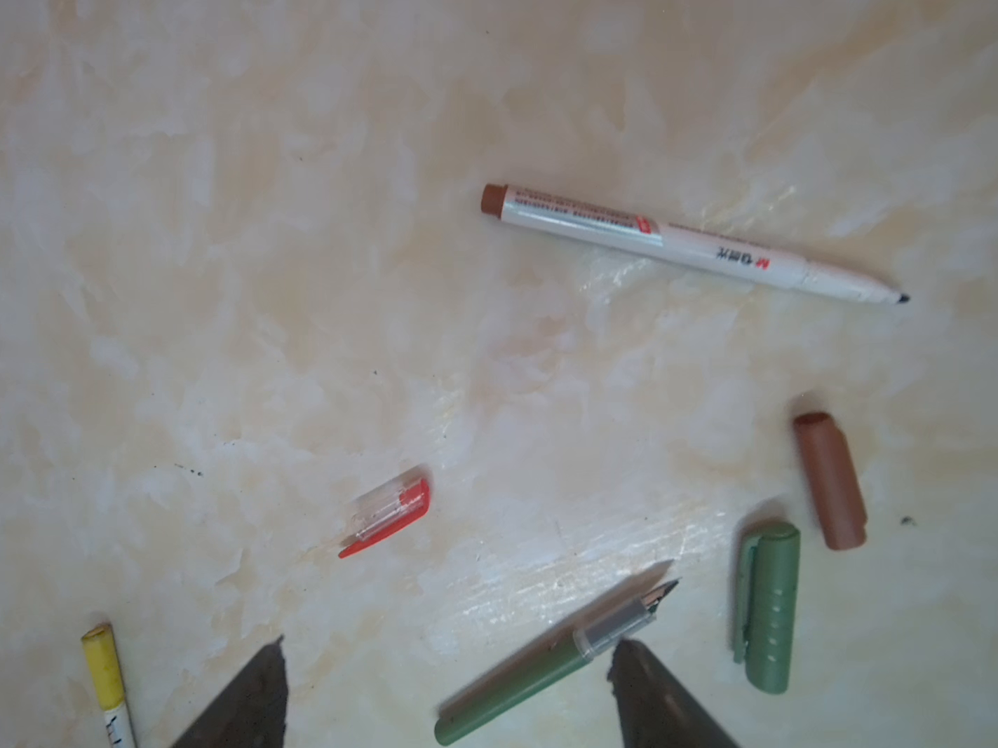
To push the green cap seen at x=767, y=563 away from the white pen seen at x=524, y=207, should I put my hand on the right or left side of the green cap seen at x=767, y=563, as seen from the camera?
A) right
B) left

B

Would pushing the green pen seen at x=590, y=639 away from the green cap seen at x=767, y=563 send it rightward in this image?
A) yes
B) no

B

